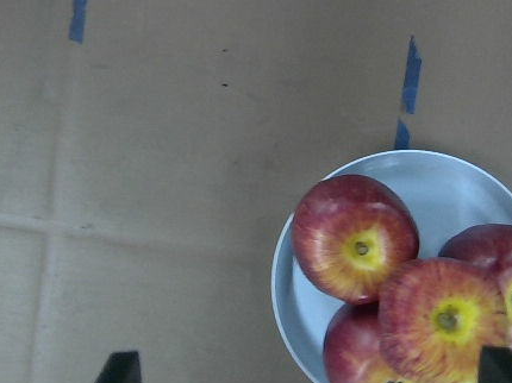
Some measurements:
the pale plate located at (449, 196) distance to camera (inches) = 14.8
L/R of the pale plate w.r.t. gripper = right
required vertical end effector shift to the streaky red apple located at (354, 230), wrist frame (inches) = up: 0.2
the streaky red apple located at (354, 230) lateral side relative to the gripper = right
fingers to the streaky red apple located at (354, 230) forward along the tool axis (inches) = 6.0
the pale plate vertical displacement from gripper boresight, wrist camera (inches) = up: 0.5
